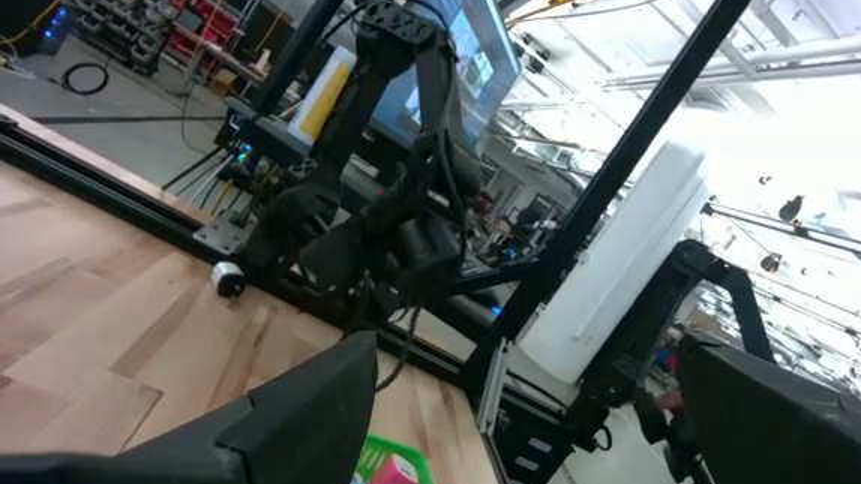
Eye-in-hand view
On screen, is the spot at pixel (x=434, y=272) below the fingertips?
No.
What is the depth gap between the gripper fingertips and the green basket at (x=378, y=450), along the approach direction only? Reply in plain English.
The along-axis distance from the fingertips to the green basket at (x=378, y=450) works out to 22.8 cm.
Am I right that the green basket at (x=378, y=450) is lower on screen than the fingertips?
Yes.
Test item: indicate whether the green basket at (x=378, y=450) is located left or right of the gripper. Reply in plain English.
Horizontally, the green basket at (x=378, y=450) is offset from the gripper to the left.
